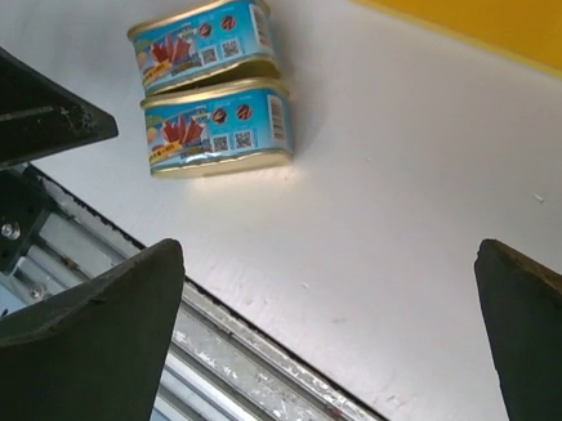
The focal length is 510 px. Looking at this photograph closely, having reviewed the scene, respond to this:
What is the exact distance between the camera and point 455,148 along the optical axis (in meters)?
0.333

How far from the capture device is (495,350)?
128mm

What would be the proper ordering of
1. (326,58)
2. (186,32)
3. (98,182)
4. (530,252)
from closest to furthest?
(530,252) < (186,32) < (326,58) < (98,182)

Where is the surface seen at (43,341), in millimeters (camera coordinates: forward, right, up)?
(81, -36, -20)

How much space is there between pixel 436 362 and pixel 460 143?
0.485 feet

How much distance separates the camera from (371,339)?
13.43 inches

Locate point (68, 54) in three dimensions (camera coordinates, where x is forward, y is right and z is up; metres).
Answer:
(0.433, -0.175, 0.130)

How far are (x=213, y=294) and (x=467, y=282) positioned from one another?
0.593ft

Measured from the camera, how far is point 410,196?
0.340 metres

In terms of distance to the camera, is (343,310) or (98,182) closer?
(343,310)

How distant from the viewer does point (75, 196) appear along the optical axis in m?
0.421

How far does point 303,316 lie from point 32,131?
0.203 meters

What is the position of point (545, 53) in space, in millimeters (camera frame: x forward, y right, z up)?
(310, 174, 104)

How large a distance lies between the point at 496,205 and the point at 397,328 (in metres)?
0.106

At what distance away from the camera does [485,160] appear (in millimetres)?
327

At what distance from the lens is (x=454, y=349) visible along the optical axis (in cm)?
32.4

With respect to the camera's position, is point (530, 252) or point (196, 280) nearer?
point (530, 252)

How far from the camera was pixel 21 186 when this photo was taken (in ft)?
1.391

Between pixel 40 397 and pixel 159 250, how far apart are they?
5.7 centimetres

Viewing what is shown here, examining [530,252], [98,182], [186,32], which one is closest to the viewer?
[530,252]

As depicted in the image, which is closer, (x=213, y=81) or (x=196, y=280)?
(x=213, y=81)

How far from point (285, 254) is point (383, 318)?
0.082 m

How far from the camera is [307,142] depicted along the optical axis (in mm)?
365
